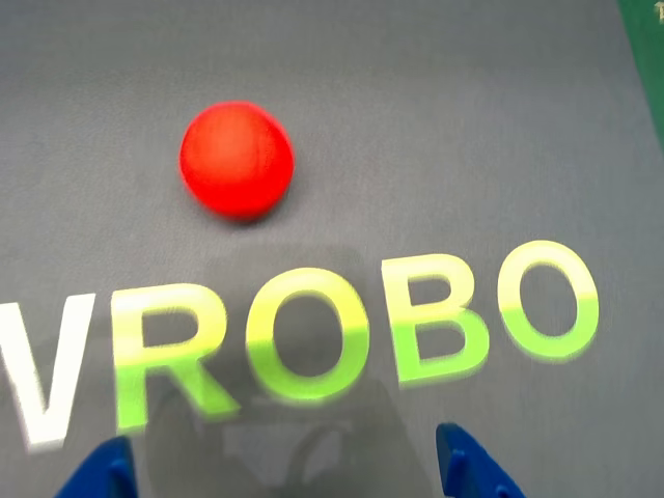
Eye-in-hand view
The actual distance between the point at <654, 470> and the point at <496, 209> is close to 12.9 centimeters.
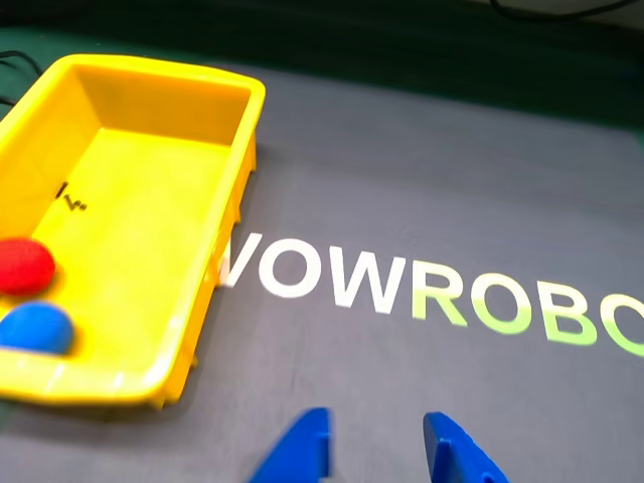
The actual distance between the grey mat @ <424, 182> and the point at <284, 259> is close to 14.2 centimeters.
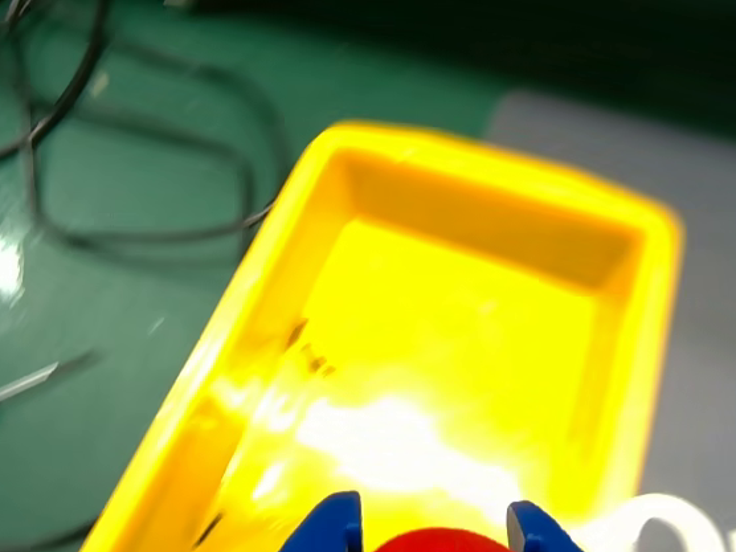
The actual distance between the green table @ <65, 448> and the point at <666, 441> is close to 27.1 centimeters.
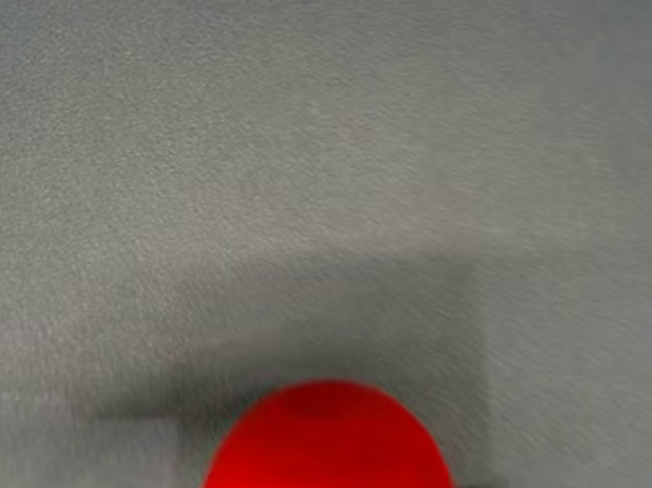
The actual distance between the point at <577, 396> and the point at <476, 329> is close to 2.7 centimeters.
